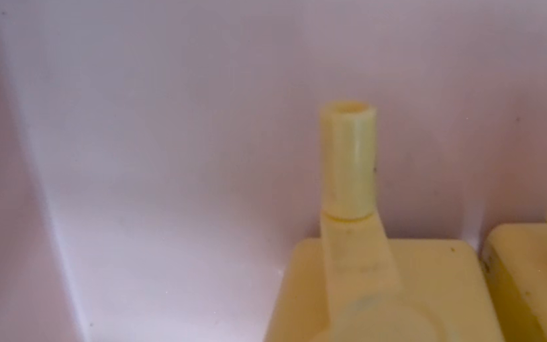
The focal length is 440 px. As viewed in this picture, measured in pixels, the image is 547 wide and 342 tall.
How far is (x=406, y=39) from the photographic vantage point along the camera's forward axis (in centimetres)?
9.9

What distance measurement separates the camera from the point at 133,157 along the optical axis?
117 mm

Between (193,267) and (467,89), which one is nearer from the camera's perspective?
(467,89)

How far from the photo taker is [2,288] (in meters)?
0.116

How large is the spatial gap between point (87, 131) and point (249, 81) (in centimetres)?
3.9

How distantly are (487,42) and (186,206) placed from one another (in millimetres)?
82

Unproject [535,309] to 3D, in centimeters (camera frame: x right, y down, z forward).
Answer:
(5.3, 2.7, 8.0)

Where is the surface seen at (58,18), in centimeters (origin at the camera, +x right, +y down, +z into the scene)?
(-4.2, -2.9, 10.8)

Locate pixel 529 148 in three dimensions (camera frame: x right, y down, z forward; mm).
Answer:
(66, -6, 104)

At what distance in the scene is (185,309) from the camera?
0.434ft

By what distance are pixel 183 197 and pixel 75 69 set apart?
1.33 inches

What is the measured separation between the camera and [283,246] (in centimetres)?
12.2

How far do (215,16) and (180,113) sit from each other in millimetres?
22

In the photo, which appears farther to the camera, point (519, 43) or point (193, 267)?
point (193, 267)

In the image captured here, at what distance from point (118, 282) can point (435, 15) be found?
4.05 inches

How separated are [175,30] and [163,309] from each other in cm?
7.0

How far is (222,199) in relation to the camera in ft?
0.389

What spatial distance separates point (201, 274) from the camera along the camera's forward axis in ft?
0.418

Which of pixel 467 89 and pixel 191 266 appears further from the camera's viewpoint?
pixel 191 266

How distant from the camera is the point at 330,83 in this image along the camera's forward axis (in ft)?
0.345

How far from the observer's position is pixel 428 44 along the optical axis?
0.099 metres
